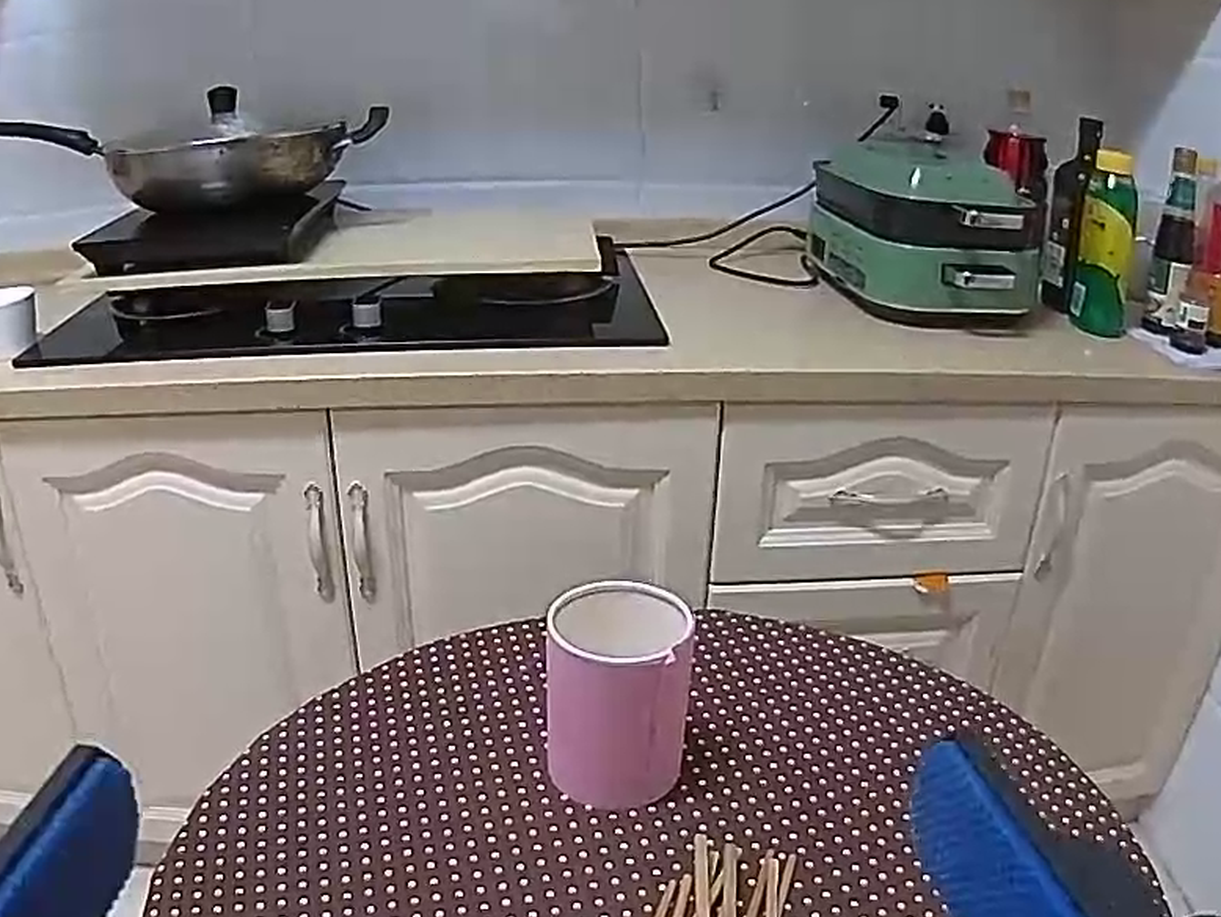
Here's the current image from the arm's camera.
For my lab report, what is the width of the pink cup?
7.5 centimeters
What is the length of the pink cup at its widest or tallest, whichever is longer?
12.7 centimeters.
What is the depth value of the pink cup?
Around 48.2 centimeters.
From where this photo was taken, how far away is the pan?
Roughly 103.4 centimeters.
Using depth, how far is the pan at pixel column 226, row 168 from the pink cup at pixel column 637, row 685?
roughly 82.0 centimeters
